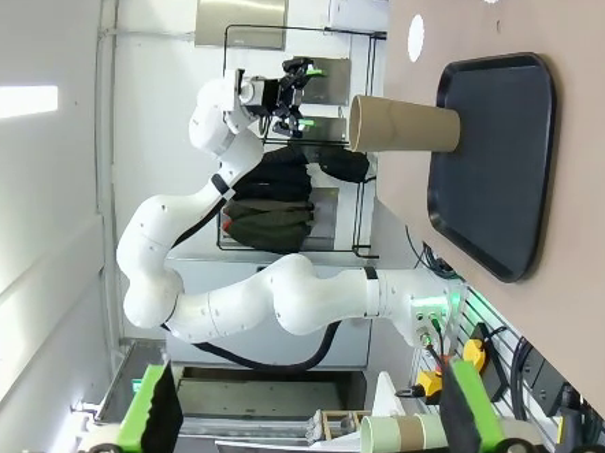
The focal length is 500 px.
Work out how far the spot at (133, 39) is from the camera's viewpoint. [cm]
The z-distance from the camera to the spot at (133, 39) is 406.5 cm.

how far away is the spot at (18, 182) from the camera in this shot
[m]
In camera coordinates, the spot at (18, 182) has a depth of 2.666 m.

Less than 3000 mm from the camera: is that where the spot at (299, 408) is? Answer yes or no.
No

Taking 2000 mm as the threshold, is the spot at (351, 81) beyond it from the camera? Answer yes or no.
Yes

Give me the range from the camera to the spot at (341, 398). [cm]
The camera sees the spot at (341, 398) at a depth of 539.1 cm.

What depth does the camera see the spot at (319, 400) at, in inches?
Along the camera's viewing axis, the spot at (319, 400) is 213.1 in out.

